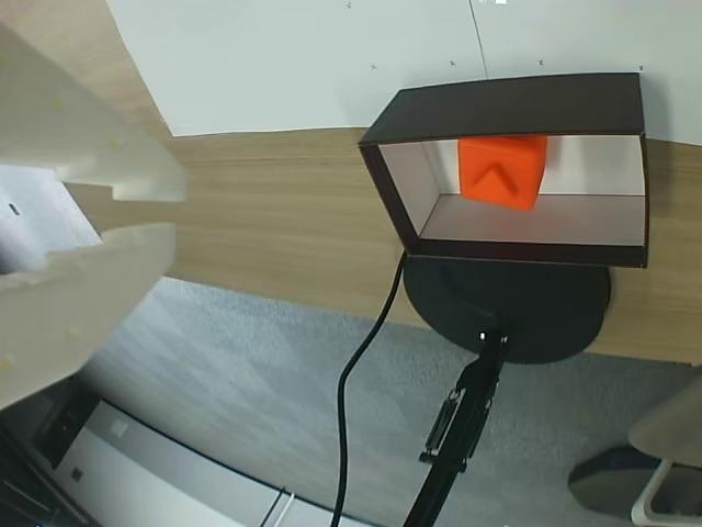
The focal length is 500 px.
what is distance of the spot at (557, 67) to the camera
Roughly is fine. Tell me briefly.
Roughly 0.25 m from the viewpoint.
Under 0.6 m from the camera, the spot at (498, 78)? (Y/N)
Y
Range to the spot at (499, 76)? Roughly is fine. Tell me briefly.
The camera is 0.27 m from the spot at (499, 76).
Please verify whether the lens is less than 0.2 m from the spot at (637, 159). (Y/N)
N
Estimate how far the spot at (499, 76) lies from the spot at (557, 67) in the physical scene. Roughly is fine. Tell me briefly.
Best guess: 0.04 m.
